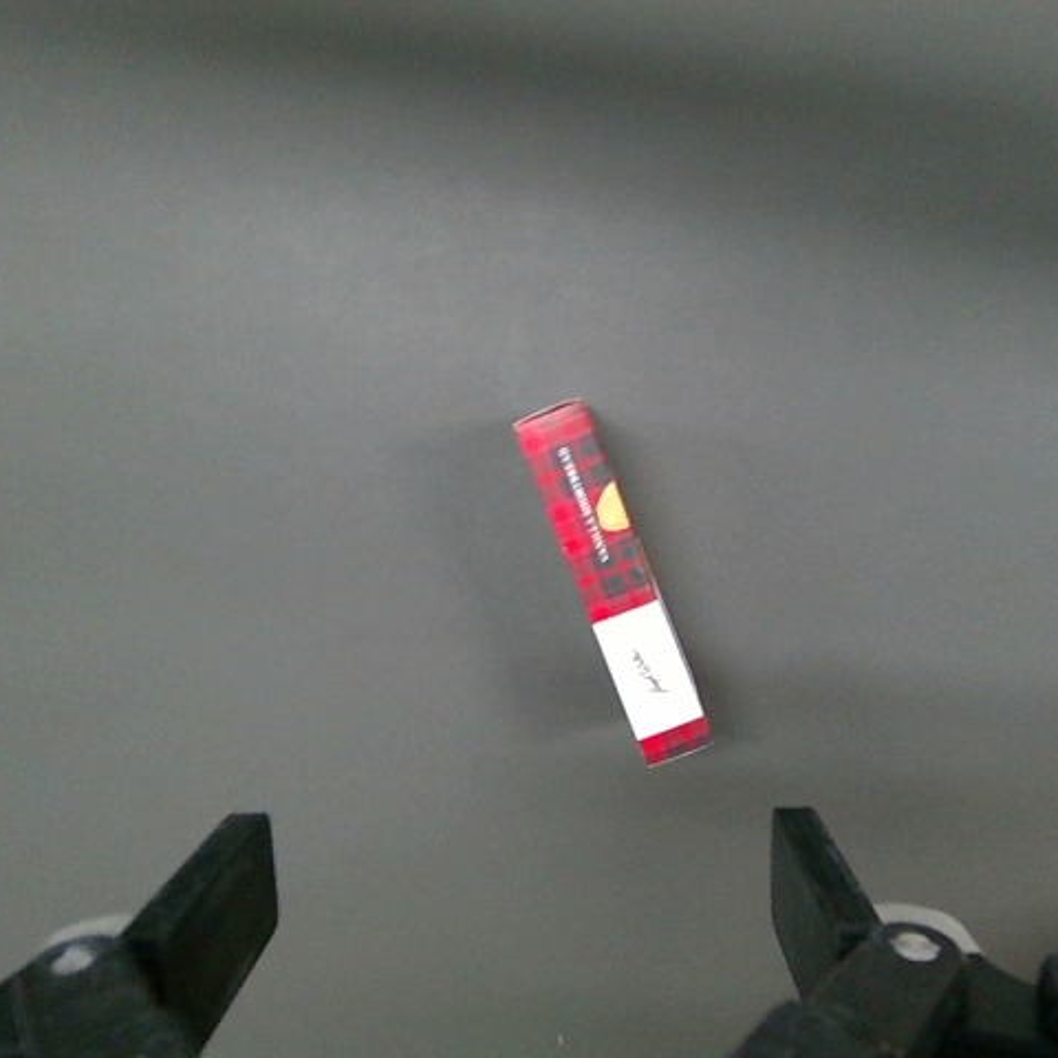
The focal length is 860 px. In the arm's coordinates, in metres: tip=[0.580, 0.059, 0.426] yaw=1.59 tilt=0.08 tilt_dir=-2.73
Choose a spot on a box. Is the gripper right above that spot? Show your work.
Box: at (611, 578)
Where the gripper would land: (574, 581)
Error right in the picture ≈ 0.022 m
Error up in the picture ≈ 0.002 m
Picture right, in the arm's axes = (cos(yaw), sin(yaw)) = (cos(1.59), sin(1.59)) = (-0.019, 1.000)
Picture up, in the arm's axes = (-sin(yaw), cos(yaw)) = (-1.000, -0.019)
Move = error right * picture right + error up * picture up = 0.022 * (-0.019, 1.000) + 0.002 * (-1.000, -0.019) = (-0.002, 0.022) m
Goal = tip + move = (0.580, 0.059) + (-0.002, 0.022) = (0.578, 0.081) m
Distance to move = sqrt((-0.002)^2 + 0.022^2) = 0.022 m
Lined up (within 0.02 m)? 0.022 >= 0.02, so no
